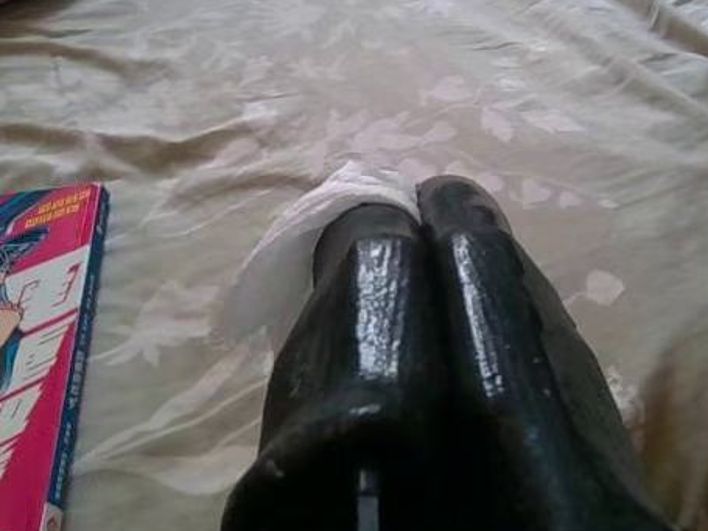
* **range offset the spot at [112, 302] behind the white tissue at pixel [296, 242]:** 216 mm
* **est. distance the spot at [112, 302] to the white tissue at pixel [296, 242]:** 244 mm
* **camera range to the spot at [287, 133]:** 421 mm
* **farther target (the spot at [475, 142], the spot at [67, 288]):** The spot at [475, 142]
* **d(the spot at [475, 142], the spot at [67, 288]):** 253 mm
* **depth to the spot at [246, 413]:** 285 mm
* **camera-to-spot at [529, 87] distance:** 445 mm
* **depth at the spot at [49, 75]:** 476 mm
